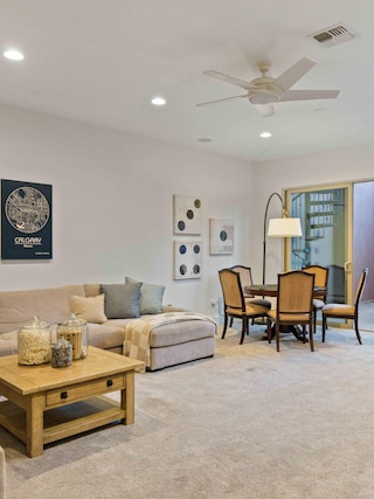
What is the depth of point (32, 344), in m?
2.908
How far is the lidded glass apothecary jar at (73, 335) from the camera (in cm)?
303.9
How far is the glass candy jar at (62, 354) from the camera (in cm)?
285.4
